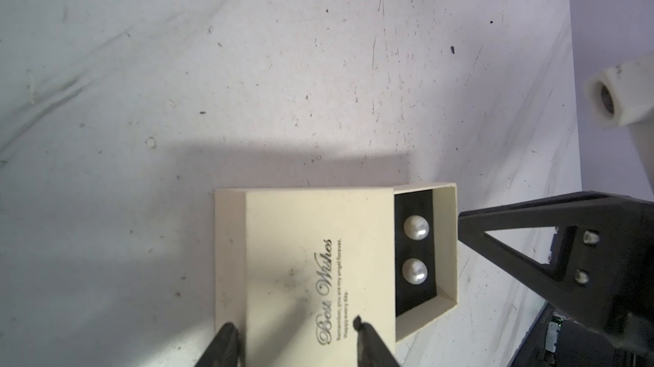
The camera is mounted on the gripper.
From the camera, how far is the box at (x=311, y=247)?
0.109 m
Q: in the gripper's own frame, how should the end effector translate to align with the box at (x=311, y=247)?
Right 0.004 m and up 0.018 m
